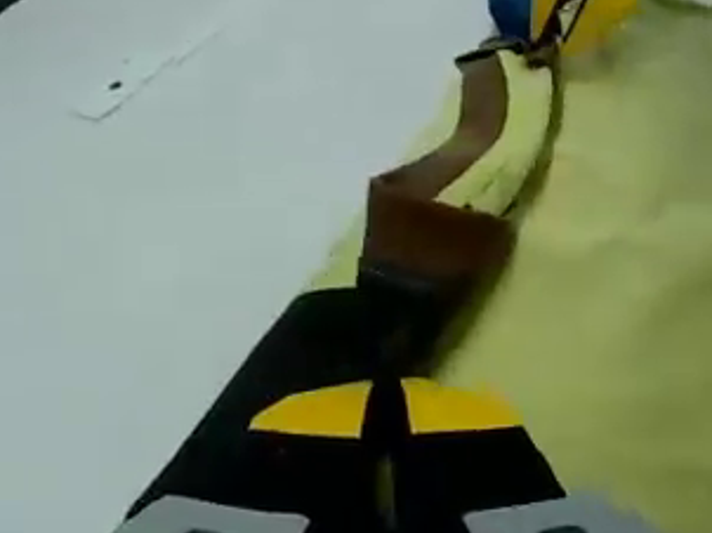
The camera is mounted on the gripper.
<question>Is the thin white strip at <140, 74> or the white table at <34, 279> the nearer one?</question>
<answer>The white table.</answer>
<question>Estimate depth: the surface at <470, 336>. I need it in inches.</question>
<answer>5.3 inches.</answer>
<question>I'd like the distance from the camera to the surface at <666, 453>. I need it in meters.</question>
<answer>0.100 meters.</answer>
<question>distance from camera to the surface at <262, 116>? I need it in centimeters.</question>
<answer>23.0 centimeters.</answer>
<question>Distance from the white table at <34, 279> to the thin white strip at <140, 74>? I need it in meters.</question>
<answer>0.169 meters.</answer>
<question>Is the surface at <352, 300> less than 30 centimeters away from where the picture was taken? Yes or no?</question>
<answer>Yes.</answer>
